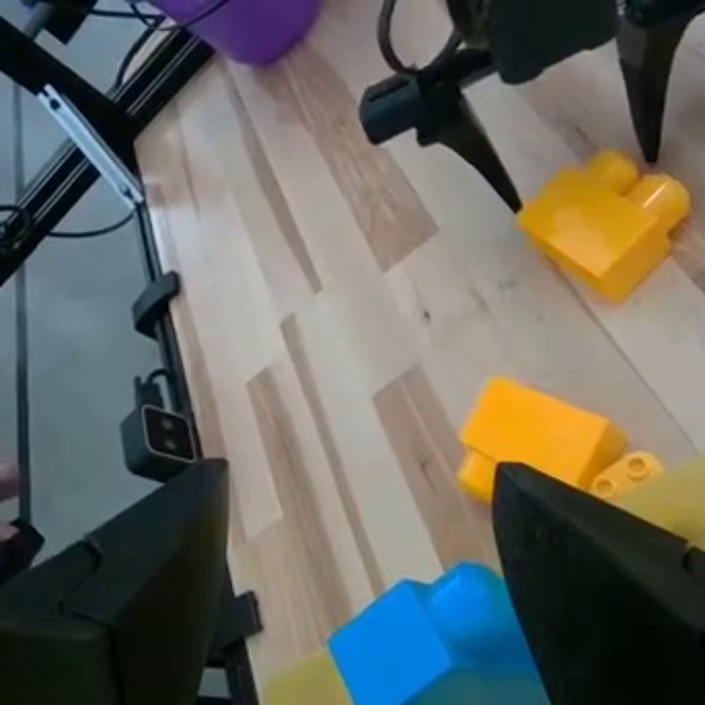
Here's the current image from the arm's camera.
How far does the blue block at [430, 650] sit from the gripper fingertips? 11.9 cm.
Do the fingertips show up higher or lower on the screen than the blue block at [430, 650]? Higher.
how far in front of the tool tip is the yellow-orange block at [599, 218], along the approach 23.9 cm.
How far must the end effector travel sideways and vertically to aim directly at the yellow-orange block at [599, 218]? Right: 13.5 cm / up: 1.2 cm.
